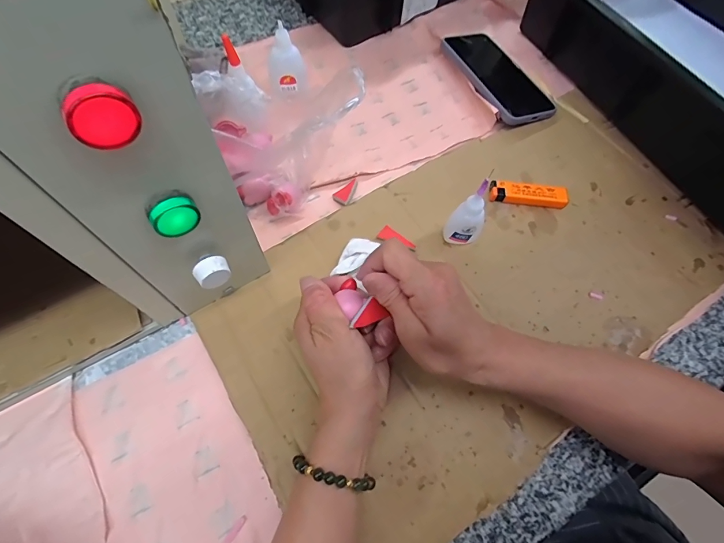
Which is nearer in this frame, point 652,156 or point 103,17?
point 103,17

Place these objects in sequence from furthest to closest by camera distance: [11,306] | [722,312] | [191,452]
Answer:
[722,312], [11,306], [191,452]

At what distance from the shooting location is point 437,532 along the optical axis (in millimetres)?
291

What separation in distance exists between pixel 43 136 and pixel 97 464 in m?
0.26

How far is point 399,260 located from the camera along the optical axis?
262 millimetres

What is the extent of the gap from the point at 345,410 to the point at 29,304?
1.001ft

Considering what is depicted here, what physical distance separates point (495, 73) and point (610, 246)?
10.97 inches

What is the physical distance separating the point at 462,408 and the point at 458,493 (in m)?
0.06

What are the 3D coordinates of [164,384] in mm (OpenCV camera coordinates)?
(-170, 97, 331)

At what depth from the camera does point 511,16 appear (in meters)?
0.56

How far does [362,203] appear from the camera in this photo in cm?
41.2

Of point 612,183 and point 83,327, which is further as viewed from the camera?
point 612,183

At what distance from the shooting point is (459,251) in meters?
0.39

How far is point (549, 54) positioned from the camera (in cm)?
51.8

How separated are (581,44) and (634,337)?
354 millimetres

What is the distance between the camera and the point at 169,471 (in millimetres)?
301

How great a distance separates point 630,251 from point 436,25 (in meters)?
0.40

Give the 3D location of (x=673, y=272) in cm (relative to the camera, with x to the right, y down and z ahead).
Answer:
(31.8, 0.1, 39.2)

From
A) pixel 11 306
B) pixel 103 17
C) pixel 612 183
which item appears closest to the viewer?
pixel 103 17

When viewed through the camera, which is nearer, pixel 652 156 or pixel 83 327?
pixel 83 327

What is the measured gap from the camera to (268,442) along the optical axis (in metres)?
0.31

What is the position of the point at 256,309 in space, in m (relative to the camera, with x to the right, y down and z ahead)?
(-0.097, 0.035, 0.354)

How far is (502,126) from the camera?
0.47 m
